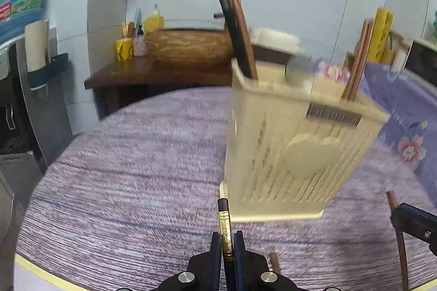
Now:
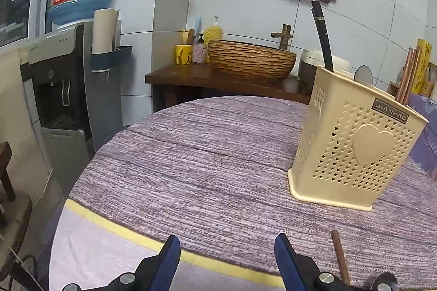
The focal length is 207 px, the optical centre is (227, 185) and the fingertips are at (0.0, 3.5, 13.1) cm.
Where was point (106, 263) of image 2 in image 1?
out of view
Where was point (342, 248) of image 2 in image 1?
[282, 274]
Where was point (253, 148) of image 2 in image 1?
[182, 161]
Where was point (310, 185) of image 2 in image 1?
[242, 206]
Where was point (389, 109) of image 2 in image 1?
[332, 113]
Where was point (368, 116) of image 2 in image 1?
[302, 127]
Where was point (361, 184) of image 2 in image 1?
[303, 197]
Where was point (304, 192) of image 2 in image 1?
[236, 212]
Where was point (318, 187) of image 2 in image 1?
[252, 207]
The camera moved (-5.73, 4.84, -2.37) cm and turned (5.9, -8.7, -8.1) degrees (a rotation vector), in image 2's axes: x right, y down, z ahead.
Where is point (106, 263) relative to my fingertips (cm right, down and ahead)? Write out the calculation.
In image 1: out of view, so can't triangulate
Estimated depth ≈ 15.4 cm
Right of the camera ≈ -10.9 cm
Down from the camera ≈ 7.0 cm
Offset = (right, down, depth) - fingertips = (-10.9, 7.0, 15.4) - (0.0, 3.5, 13.1) = (-10.9, 3.5, 2.3) cm
Between the fingers? no
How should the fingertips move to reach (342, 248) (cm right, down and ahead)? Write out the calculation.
In image 1: (282, 274)
Lens distortion: large, but it has little effect on this depth
Without the rotation = (282, 274) rotated by (-5.9, 8.7, 8.1) degrees = (305, 316)
Shift in y = 316 - 248 = 68 px
Pixels from centre = 316 - 185 = 131 px
Depth = (focal length * move down - pixels from centre * move ahead) / shift = (207 * 4.84 - 131 * (-2.37)) / 68 = (1001.88 - (-310.47)) / 68 = 1312.35 / 68 = 19.3 cm
Right of the camera ≈ 12.6 cm
Down from the camera ≈ 6.9 cm
Offset = (right, down, depth) - fingertips = (12.6, 6.9, 19.3) - (0.0, 3.5, 13.1) = (12.6, 3.4, 6.2) cm
Between the fingers? no
